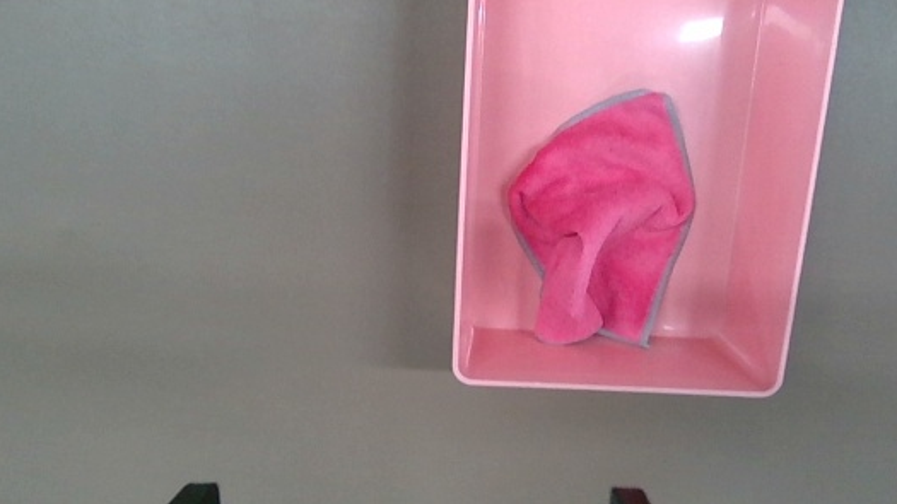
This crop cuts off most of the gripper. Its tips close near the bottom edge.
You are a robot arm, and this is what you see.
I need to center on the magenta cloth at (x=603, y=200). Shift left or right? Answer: right
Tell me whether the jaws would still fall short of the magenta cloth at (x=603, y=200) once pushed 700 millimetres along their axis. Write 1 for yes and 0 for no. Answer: 0
